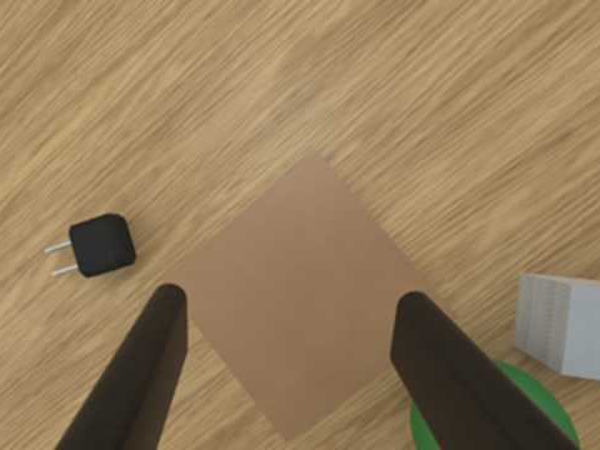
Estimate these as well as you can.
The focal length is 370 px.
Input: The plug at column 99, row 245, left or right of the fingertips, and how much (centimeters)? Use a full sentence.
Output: Taken left-right from the claw, the plug at column 99, row 245 is located 9 cm left.
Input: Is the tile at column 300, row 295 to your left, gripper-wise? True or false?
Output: false
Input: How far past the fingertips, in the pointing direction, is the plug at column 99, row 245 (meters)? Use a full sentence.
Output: Along the gripper's pointing direction, the plug at column 99, row 245 lies ahead of the fingertips by 0.08 m.
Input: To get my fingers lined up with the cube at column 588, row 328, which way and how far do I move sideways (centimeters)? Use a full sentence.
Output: In the left-right direction, the cube at column 588, row 328 is displaced from the claw by 11 cm right.
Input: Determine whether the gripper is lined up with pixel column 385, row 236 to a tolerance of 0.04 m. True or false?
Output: false
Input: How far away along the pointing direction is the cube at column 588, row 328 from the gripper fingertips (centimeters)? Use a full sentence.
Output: Only counting the approach direction, the cube at column 588, row 328 is forward of the fingertip plane by 3 cm.
